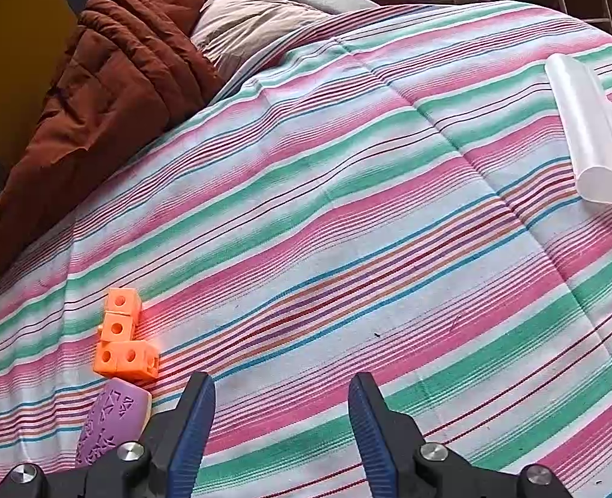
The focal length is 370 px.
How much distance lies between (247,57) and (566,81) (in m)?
0.346

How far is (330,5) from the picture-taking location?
1.564ft

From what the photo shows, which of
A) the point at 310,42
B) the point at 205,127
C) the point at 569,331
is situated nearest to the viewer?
the point at 569,331

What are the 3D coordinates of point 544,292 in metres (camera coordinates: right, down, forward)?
(0.127, 0.020, 0.166)

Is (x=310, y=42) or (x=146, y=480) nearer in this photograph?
(x=146, y=480)

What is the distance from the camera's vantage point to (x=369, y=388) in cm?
10.6

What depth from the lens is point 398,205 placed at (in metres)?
0.227

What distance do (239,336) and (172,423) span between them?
12.0cm

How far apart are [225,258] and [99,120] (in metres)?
0.243

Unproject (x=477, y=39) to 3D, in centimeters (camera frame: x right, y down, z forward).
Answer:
(18.3, -22.4, 31.5)

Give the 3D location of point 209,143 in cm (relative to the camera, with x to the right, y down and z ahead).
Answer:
(-8.5, -9.6, 31.4)

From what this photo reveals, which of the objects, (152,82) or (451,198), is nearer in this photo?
(451,198)

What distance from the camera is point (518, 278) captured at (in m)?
0.176

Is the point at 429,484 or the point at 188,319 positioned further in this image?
the point at 188,319

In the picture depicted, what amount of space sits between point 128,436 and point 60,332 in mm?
137

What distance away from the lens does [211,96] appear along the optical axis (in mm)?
388

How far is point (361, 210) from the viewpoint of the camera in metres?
0.229

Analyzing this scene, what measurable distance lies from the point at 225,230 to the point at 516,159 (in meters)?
0.210

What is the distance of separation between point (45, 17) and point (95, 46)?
45.1 centimetres

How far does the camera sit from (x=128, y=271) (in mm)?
261

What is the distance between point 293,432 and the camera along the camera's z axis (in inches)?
6.46

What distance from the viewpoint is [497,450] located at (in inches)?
5.17

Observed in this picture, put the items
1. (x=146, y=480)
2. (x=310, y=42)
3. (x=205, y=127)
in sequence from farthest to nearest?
1. (x=310, y=42)
2. (x=205, y=127)
3. (x=146, y=480)
